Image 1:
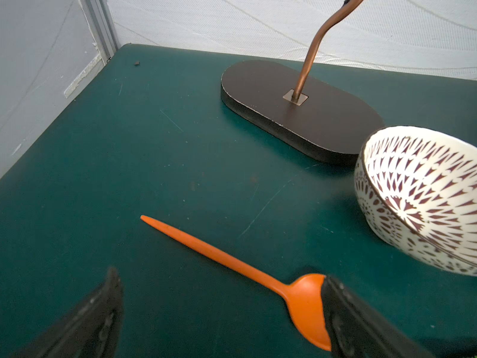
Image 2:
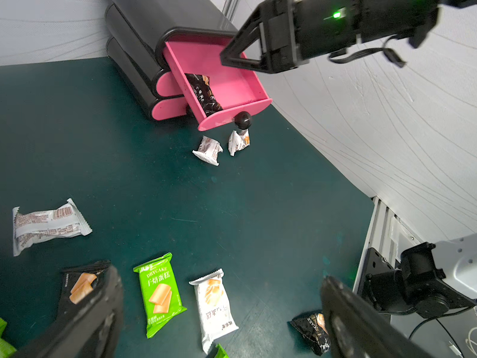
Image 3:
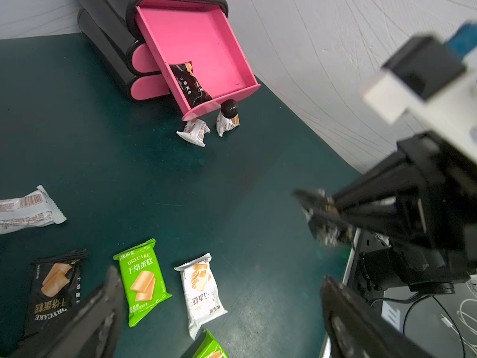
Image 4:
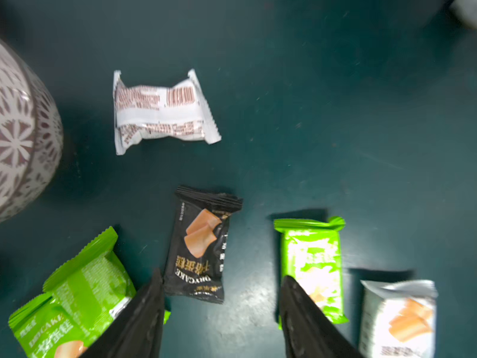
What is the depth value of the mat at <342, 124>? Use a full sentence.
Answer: The mat at <342, 124> appears at a camera distance of 6.8 inches.
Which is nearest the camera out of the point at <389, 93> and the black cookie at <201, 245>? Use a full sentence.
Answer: Comparing the point at <389, 93> and the black cookie at <201, 245>, the smaller distance from the camera belongs to the black cookie at <201, 245>.
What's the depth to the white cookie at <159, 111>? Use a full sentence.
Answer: Measured from the camera, the white cookie at <159, 111> is 5.5 inches away.
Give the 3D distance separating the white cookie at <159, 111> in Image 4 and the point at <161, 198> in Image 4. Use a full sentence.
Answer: The real-world distance between the white cookie at <159, 111> in Image 4 and the point at <161, 198> in Image 4 is approximately 2.5 inches.
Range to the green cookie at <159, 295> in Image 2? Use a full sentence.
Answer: The green cookie at <159, 295> in Image 2 appears at a camera distance of 10.0 inches.
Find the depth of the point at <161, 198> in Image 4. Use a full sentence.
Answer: The point at <161, 198> in Image 4 appears at a camera distance of 6.3 inches.
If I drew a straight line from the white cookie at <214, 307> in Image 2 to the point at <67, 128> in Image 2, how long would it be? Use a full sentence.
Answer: The Euclidean distance from the white cookie at <214, 307> in Image 2 to the point at <67, 128> in Image 2 measures 14.0 inches.
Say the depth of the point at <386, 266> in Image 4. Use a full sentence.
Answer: The point at <386, 266> in Image 4 lies at roughly 6.9 inches from the camera.
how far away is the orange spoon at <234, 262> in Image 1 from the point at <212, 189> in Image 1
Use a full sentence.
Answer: The orange spoon at <234, 262> in Image 1 lies at a distance from the point at <212, 189> in Image 1 of about 2.7 inches.
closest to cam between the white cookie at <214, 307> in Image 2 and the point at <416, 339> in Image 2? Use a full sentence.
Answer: Of the white cookie at <214, 307> in Image 2 and the point at <416, 339> in Image 2, the lower depth value goes to the white cookie at <214, 307> in Image 2.
